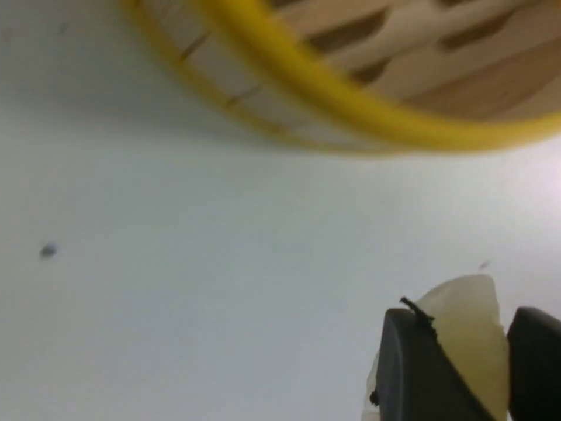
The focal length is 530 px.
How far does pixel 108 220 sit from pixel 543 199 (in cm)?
19.5

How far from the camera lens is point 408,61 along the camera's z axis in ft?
0.585

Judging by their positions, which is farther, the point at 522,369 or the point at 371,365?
the point at 371,365

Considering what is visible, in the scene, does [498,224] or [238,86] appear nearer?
[238,86]

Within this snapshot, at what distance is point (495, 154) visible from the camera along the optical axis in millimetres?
237

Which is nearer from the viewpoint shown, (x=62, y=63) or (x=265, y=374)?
(x=62, y=63)

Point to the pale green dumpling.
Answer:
(464, 327)

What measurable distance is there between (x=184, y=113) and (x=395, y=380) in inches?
4.63

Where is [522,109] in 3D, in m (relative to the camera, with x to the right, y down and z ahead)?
(0.076, -0.032, 0.170)

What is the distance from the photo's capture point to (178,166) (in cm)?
18.2

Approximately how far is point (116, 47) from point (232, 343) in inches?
4.43

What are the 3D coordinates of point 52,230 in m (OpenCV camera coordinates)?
(-0.074, 0.007, 0.169)

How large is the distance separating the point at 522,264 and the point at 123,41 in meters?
0.200

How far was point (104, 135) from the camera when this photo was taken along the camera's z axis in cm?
17.1

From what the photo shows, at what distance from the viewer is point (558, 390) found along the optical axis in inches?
3.73

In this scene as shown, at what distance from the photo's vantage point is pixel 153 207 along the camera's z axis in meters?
0.180

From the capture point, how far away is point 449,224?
0.764ft

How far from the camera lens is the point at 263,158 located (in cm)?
19.4
